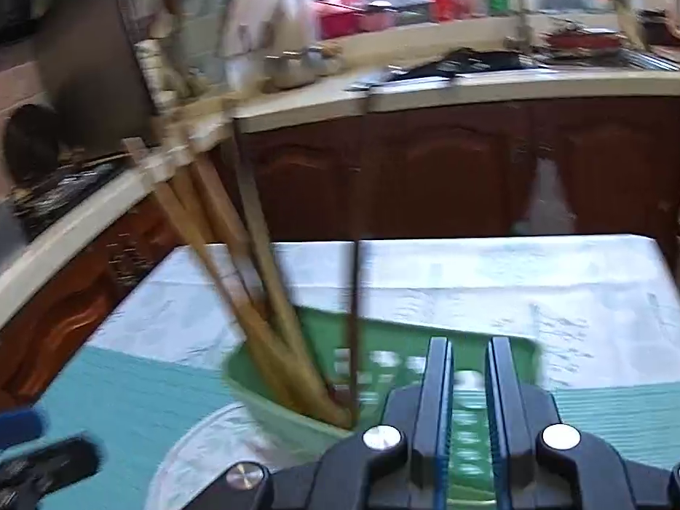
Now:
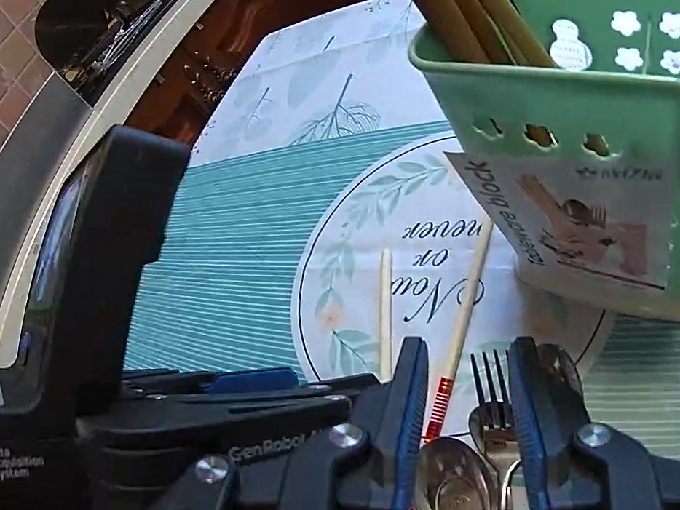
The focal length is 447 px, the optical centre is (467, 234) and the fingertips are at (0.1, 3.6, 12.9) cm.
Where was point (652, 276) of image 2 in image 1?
out of view
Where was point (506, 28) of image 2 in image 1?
[289, 362]
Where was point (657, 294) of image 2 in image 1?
out of view
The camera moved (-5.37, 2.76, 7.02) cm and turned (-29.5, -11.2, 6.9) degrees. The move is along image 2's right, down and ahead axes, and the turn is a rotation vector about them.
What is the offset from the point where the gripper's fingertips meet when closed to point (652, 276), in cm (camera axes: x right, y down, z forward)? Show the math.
Same point in image 1: out of view, so can't triangulate
Depth by eye ≈ 16.3 cm
Right of the camera ≈ 7.2 cm
Down from the camera ≈ 1.7 cm
From the fingertips = (right, down, depth) - fingertips = (7.2, 1.7, 16.3) - (0.1, 3.6, 12.9) = (7.1, -1.9, 3.4) cm
Between the fingers? no
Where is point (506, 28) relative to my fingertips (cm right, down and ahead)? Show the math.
Same point in image 1: (289, 362)
Lens distortion: too large to triangulate
Depth by eye ≈ 13.6 cm
Right of the camera ≈ 1.3 cm
Down from the camera ≈ -6.8 cm
From the fingertips = (right, down, depth) - fingertips = (1.3, -6.8, 13.6) - (0.1, 3.6, 12.9) = (1.2, -10.4, 0.7) cm
Between the fingers? no
